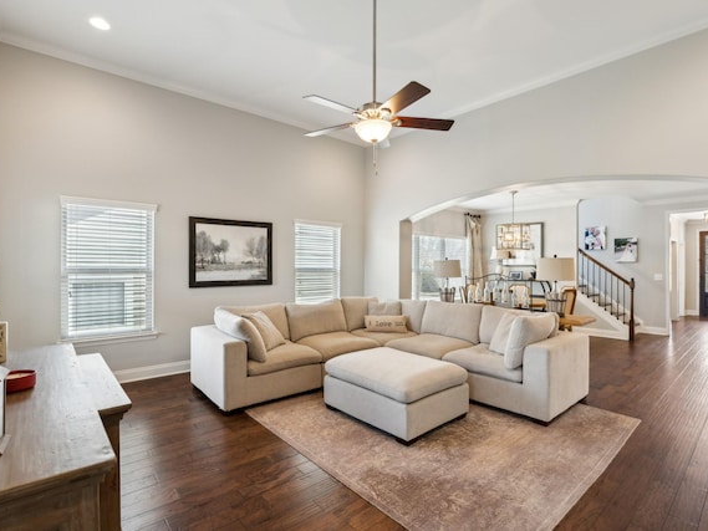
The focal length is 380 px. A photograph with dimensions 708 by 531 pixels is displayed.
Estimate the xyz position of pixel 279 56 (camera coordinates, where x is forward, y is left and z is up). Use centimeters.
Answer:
(405, 78, 220)

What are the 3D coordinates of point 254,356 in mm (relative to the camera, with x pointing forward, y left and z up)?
(3757, 968, -885)

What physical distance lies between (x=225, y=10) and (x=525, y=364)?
4076 millimetres

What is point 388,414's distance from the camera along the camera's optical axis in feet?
9.97

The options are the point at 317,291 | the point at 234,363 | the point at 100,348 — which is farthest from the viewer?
the point at 317,291

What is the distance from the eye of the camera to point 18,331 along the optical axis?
388cm

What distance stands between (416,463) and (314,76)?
4092 millimetres

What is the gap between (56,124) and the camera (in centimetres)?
404

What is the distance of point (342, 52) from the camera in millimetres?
3940

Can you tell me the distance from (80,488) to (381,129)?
8.71 feet

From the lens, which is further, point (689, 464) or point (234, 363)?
point (234, 363)

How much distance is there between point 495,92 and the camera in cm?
475

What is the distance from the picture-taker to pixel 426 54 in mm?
3930

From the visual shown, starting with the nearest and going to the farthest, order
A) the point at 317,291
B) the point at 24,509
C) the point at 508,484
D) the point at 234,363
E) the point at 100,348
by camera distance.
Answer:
1. the point at 24,509
2. the point at 508,484
3. the point at 234,363
4. the point at 100,348
5. the point at 317,291

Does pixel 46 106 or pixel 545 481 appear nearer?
pixel 545 481

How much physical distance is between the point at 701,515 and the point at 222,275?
4942 millimetres

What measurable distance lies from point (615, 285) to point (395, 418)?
7.66 m

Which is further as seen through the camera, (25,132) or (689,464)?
(25,132)

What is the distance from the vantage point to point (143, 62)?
425 centimetres

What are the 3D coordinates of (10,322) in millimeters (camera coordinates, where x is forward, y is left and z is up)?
(3826, 3366, -561)

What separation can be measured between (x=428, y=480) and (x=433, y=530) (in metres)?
0.45

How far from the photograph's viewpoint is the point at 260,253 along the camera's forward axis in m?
5.49

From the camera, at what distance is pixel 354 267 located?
6630 mm
